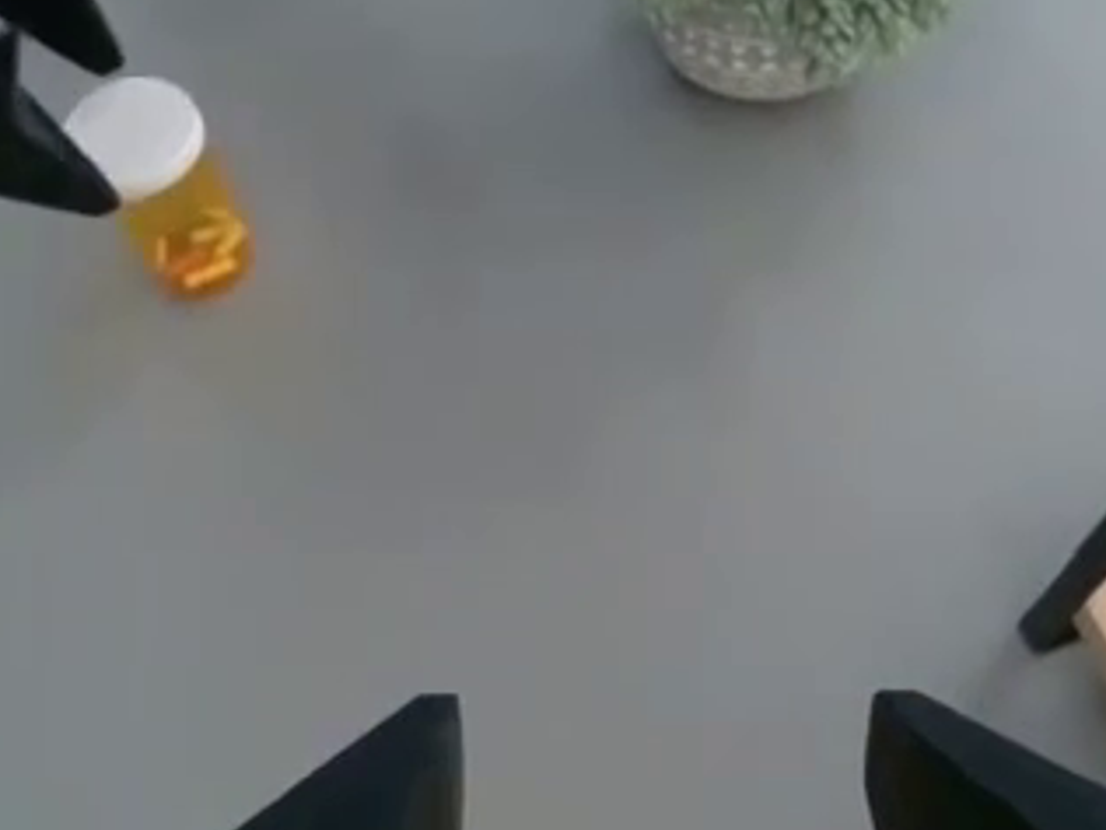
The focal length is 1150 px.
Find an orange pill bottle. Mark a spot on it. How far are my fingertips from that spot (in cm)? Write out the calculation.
Where the fingertips would meet: pixel (689, 756), depth ≈ 10.9 cm
Orange pill bottle: pixel (138, 124), depth ≈ 36.4 cm
Ahead = object depth - fingertip depth = 36.4 - 10.9 = 25.5 cm
Right of the fingertips ≈ -15.1 cm
Down from the fingertips ≈ -15.8 cm
Distance = sqrt(ahead^2 + right^2 + down^2) = sqrt(25.5^2 + (-15.1)^2 + (-15.8)^2) = 33.6 cm
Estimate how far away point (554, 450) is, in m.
0.383
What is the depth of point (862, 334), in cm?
39.0
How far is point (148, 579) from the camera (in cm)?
37.6
